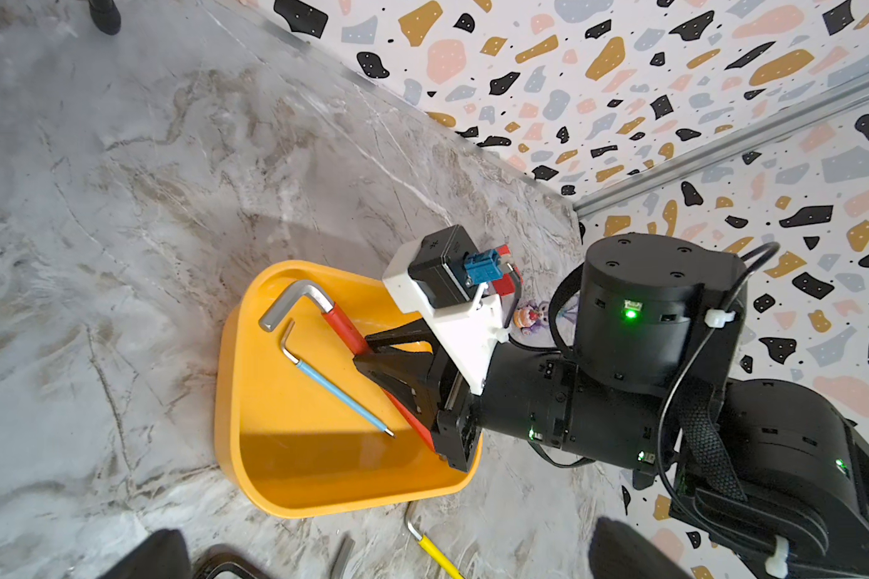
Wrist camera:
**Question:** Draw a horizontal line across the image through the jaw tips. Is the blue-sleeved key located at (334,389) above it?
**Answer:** Yes.

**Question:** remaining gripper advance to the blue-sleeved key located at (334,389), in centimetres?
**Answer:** 24 centimetres along the approach axis.

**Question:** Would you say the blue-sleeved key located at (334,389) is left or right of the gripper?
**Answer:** Left.

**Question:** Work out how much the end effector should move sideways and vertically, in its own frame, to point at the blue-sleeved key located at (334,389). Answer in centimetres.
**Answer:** Move 5 centimetres to the left and 14 centimetres down.

